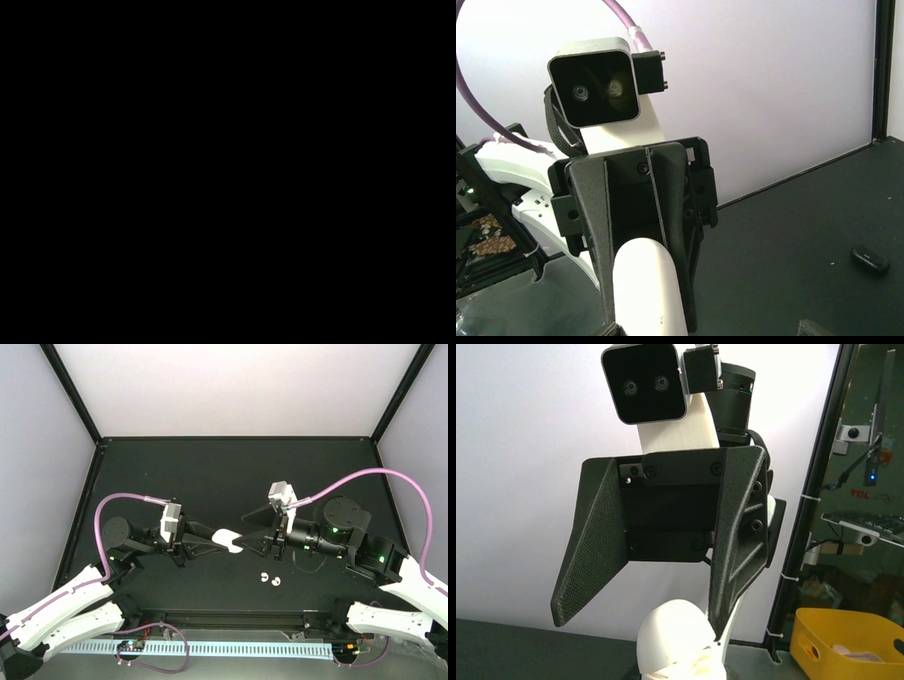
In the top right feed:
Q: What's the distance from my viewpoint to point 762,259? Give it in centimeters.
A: 60.3
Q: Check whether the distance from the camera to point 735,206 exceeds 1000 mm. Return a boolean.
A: false
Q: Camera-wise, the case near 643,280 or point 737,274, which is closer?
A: case near 643,280
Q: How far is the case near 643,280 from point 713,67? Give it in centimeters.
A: 62.1
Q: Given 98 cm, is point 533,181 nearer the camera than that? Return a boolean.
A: true
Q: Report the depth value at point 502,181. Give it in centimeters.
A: 46.1
